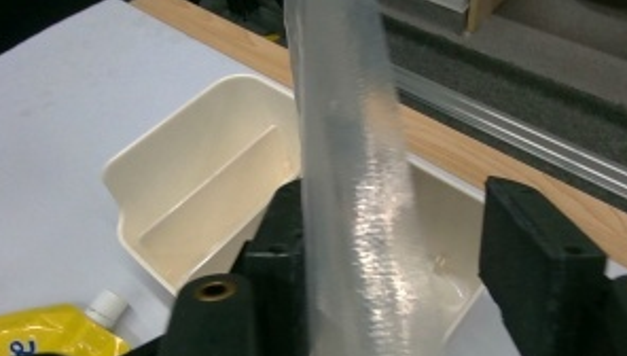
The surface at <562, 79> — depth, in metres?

The depth is 1.283 m.

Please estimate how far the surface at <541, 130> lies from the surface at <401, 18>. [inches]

The distance is about 25.4 in.

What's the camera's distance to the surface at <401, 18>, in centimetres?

Its depth is about 155.9 cm.

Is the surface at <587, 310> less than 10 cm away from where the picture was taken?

Yes.

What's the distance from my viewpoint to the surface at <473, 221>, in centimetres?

Looks like 26.8 cm.

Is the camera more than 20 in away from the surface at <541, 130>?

Yes.

